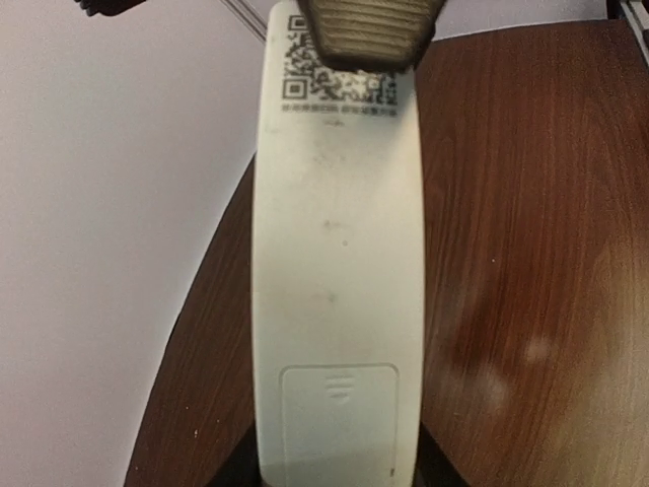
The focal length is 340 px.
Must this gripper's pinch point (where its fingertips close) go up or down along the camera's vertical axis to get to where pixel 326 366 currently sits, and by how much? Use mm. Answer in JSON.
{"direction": "up", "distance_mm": 31}

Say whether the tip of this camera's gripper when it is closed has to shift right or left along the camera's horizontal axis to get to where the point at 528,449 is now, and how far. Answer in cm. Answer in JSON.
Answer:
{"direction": "right", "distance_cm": 15.7}

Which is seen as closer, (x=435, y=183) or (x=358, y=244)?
(x=358, y=244)

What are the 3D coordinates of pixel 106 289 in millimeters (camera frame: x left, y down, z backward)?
(396, 63, -507)

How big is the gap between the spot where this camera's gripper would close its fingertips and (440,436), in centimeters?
22.0

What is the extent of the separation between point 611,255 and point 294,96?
312mm

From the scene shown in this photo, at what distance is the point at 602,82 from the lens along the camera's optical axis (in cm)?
30.0

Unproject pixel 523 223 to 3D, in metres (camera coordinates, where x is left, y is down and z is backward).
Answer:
(-0.190, -0.030, -0.303)

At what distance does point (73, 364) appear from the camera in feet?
1.494

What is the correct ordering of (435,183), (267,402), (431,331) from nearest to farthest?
(267,402) < (431,331) < (435,183)

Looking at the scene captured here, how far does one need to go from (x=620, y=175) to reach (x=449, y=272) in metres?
0.213

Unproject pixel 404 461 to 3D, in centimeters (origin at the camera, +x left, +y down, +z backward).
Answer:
(-1.5, 4.3, -6.1)

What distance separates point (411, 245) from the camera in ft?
0.212

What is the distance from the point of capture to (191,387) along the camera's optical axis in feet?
1.571

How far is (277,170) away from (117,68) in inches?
25.28

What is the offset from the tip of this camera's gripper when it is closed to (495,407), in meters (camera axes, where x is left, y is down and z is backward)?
(-0.136, 0.077, -0.154)

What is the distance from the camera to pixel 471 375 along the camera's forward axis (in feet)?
0.893

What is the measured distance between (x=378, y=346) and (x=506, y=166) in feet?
1.159

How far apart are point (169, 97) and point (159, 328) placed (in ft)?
1.458

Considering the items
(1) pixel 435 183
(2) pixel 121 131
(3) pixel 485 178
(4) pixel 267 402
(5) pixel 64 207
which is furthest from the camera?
(2) pixel 121 131

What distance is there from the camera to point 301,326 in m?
0.063

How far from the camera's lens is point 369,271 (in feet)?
0.209

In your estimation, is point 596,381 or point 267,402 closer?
point 267,402

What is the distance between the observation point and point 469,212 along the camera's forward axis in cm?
34.5

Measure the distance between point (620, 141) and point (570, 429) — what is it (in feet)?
0.966

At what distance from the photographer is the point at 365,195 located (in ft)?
0.212

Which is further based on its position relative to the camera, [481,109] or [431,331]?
[481,109]
